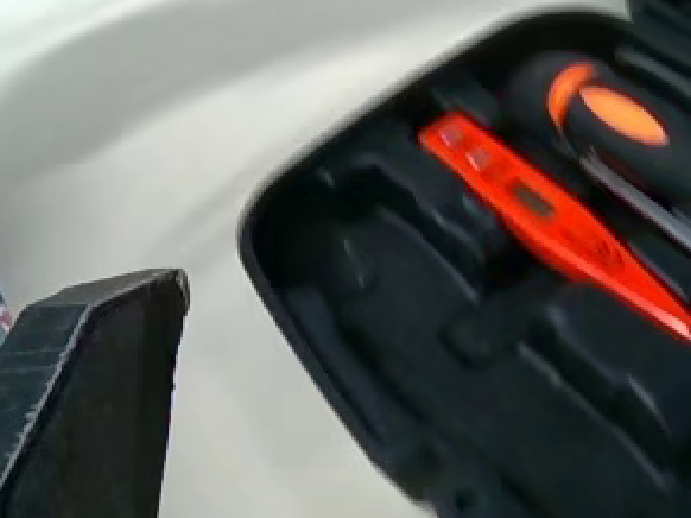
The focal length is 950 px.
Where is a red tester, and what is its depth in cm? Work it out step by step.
Location: (559, 222)
Edge pixels: (539, 257), (586, 207)
Size in pixels = √((586 - 539)² + (257 - 207)²) = 69 px
True size ≈ 1.8 cm
Distance from the camera = focal length × true size / size in pixels = 950 × 1.8 / 69 = 24.8 cm
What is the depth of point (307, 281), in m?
0.26
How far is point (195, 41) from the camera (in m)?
0.37
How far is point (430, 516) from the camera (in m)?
0.22
